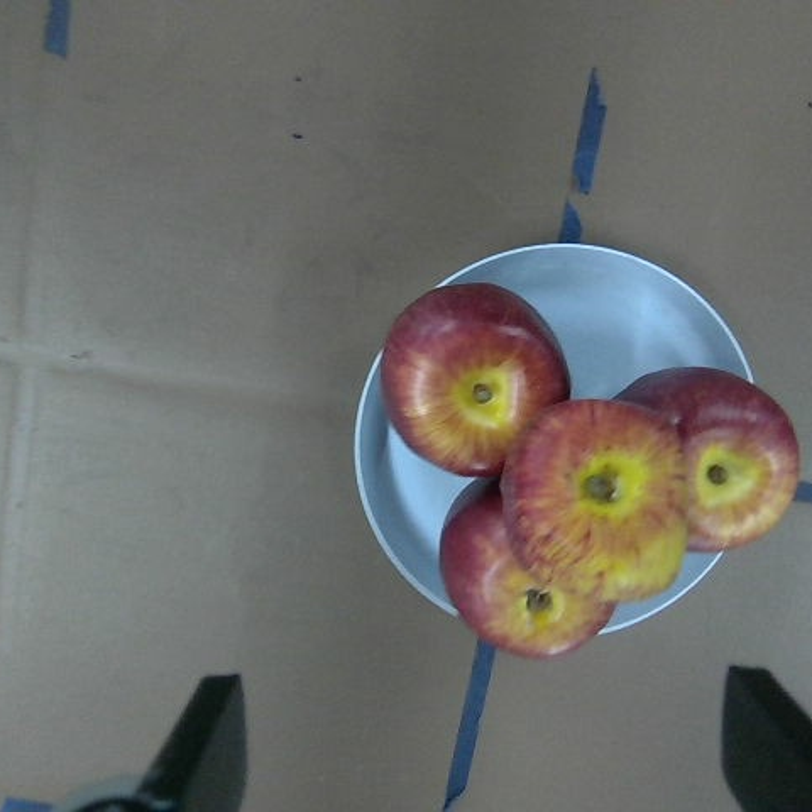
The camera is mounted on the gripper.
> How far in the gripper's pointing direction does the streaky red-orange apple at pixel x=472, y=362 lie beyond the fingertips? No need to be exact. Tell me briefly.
Looks like 5 inches.
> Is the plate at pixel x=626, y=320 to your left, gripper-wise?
no
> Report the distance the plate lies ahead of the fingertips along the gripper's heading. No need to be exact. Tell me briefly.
About 8 inches.
